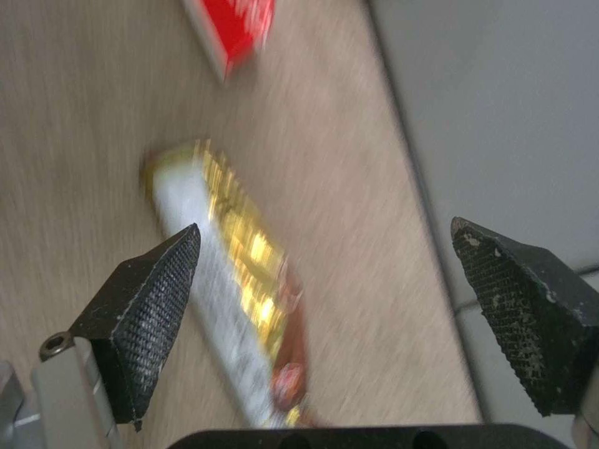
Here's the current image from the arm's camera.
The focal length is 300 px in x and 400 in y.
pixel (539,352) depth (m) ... 0.08
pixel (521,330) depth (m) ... 0.09
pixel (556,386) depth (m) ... 0.08
